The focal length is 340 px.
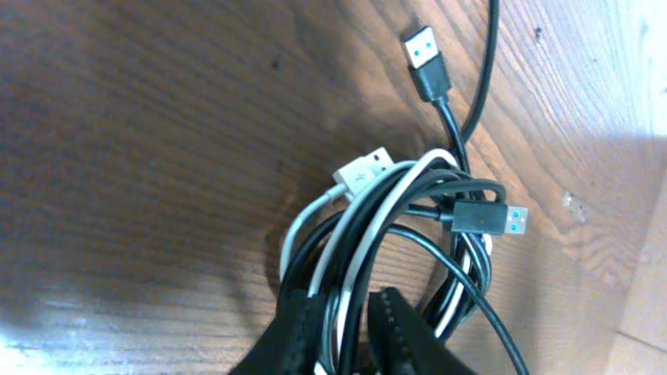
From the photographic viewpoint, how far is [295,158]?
0.397 ft

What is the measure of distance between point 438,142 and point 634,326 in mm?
762

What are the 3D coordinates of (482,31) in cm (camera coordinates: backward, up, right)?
(-17.9, 8.4, 7.7)

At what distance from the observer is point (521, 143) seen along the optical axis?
23.7 centimetres

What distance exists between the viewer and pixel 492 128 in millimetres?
207

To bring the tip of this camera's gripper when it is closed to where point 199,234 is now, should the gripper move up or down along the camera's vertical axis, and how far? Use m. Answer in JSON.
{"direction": "up", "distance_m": 0.019}

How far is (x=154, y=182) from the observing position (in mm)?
94

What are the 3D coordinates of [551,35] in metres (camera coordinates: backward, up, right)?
(-0.233, 0.107, 0.150)

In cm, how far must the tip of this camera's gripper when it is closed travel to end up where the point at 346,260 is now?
1.4

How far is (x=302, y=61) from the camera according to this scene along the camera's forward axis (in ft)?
0.378

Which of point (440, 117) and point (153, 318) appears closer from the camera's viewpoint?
point (153, 318)

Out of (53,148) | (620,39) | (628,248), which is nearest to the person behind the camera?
(53,148)

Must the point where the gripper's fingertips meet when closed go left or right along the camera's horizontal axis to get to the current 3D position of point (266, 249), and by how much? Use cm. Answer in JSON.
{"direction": "left", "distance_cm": 2.4}

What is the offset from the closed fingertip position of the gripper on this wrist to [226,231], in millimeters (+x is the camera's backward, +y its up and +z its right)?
(-15, 20, -35)

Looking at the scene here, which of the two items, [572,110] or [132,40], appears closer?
[132,40]

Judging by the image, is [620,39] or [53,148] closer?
[53,148]

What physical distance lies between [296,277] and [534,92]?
0.215 metres

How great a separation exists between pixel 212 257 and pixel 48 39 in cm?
6.9

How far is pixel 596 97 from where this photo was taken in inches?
12.73

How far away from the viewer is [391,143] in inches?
5.95

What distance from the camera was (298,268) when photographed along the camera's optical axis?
0.116m

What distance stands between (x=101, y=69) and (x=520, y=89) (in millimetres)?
229

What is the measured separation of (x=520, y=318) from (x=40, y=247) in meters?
0.349

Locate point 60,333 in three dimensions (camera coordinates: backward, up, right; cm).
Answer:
(-8.6, -3.8, -7.1)

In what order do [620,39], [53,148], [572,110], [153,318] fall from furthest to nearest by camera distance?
[620,39], [572,110], [153,318], [53,148]

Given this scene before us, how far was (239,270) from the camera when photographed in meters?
0.116

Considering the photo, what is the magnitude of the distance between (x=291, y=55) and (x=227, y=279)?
0.256 feet
